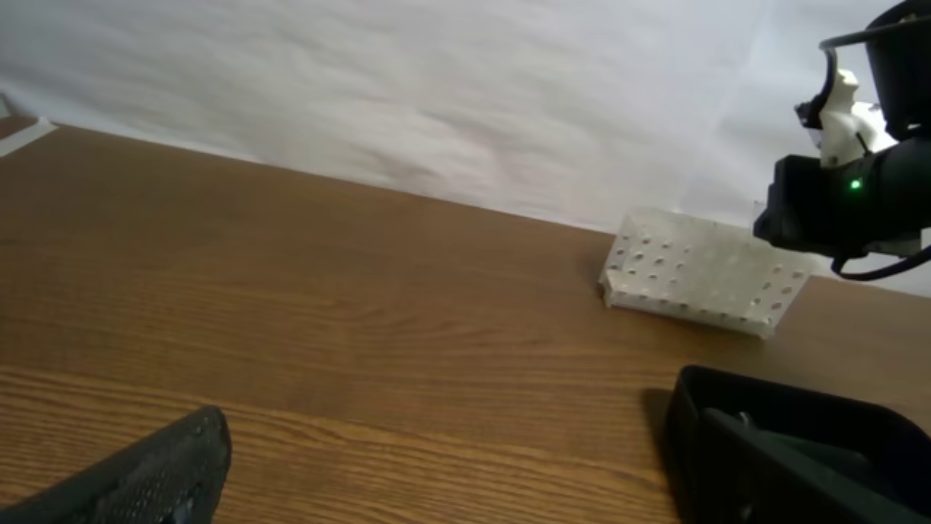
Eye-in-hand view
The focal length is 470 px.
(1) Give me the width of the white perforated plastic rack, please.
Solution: 10.1 cm
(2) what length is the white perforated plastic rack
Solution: 18.3 cm
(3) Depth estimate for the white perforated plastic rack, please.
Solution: 46.2 cm
